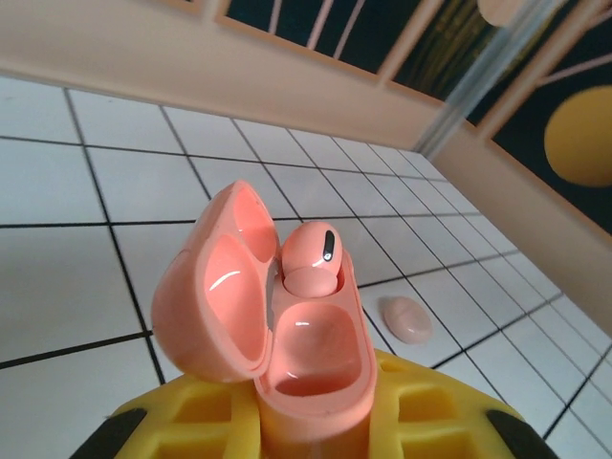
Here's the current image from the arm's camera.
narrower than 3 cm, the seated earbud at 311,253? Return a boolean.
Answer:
true
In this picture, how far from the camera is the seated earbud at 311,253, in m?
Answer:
0.087
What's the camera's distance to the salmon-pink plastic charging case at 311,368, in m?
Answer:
0.072
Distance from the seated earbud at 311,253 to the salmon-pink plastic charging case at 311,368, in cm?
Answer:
2.6
